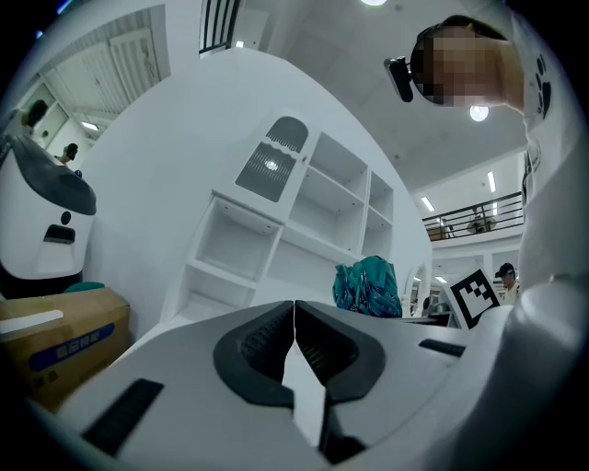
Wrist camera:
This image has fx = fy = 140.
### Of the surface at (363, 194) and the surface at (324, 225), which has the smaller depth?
the surface at (363, 194)

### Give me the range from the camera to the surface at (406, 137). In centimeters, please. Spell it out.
three hundred forty-six centimetres

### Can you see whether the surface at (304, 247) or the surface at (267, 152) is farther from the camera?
the surface at (304, 247)

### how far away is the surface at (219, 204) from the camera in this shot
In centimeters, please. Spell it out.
fifty-one centimetres

